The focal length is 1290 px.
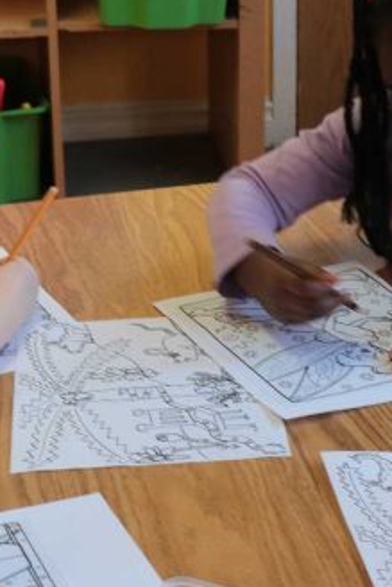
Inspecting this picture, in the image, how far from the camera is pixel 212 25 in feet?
9.74

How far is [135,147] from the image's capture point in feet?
11.5

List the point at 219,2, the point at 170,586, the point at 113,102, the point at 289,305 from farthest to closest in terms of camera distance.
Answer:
1. the point at 113,102
2. the point at 219,2
3. the point at 289,305
4. the point at 170,586

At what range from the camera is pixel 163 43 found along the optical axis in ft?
11.4

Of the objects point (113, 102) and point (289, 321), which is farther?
point (113, 102)

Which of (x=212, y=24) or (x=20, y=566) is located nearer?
(x=20, y=566)

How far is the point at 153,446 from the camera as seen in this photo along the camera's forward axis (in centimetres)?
105

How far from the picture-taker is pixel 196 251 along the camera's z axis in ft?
4.75

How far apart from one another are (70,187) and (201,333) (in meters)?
2.04

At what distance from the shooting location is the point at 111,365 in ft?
3.92

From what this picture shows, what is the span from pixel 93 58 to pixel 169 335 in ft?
7.62

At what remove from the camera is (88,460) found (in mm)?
1032

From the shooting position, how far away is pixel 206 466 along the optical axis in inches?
40.3

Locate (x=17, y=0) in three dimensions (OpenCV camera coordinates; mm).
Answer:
(-418, -683, 3098)

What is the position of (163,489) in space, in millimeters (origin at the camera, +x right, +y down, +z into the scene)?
(-25, 151, 991)

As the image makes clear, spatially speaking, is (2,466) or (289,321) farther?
(289,321)

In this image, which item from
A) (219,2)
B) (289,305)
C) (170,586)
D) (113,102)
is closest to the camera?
(170,586)

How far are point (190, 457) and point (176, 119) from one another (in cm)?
262

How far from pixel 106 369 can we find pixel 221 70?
7.34 feet

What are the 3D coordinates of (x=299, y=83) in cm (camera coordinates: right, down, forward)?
(28, -57, 352)

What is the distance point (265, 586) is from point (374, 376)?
13.4 inches

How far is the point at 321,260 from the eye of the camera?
4.69 ft

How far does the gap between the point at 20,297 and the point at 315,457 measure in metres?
0.39
